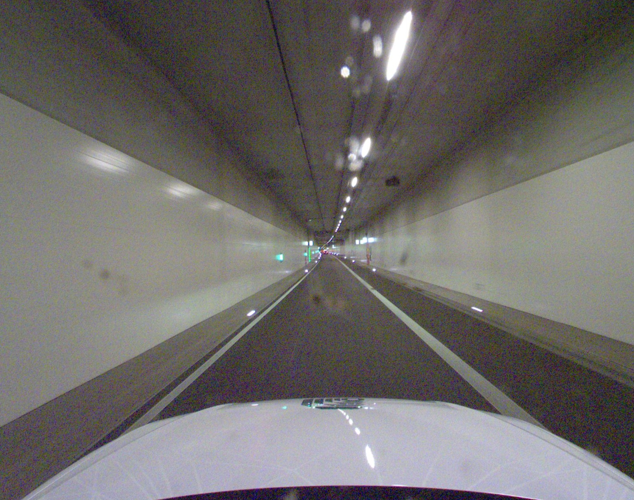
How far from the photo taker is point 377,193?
76.6ft

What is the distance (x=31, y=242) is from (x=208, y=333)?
3907 millimetres

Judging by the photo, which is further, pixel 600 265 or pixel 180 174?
pixel 180 174

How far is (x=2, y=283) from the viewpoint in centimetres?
358

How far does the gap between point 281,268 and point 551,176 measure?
16576 millimetres

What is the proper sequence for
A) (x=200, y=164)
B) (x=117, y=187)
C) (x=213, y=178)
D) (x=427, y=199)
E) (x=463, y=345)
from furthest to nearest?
(x=427, y=199) > (x=213, y=178) > (x=200, y=164) > (x=463, y=345) > (x=117, y=187)

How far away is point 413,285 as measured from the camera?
55.1 ft

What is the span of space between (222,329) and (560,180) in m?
7.19

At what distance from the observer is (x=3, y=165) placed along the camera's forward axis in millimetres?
3650

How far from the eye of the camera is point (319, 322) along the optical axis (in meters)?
8.41

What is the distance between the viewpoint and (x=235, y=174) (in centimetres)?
1262

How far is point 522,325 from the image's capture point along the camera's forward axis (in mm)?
7232

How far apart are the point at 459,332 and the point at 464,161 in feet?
24.2

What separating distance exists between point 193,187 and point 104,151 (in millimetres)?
3360

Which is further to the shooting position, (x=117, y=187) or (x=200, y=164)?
(x=200, y=164)

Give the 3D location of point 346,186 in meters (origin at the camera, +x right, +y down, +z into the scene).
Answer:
(1.50, -3.20, 19.56)

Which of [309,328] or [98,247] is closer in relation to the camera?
[98,247]

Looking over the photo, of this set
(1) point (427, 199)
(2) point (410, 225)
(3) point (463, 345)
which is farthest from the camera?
(2) point (410, 225)

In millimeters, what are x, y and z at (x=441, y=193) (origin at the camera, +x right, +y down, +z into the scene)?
(4972, -2204, 15183)

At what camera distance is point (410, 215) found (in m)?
21.5

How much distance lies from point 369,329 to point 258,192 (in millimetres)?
10380

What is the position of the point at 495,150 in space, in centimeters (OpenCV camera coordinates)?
(475, -261, 1010)

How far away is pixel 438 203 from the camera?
15.7 m
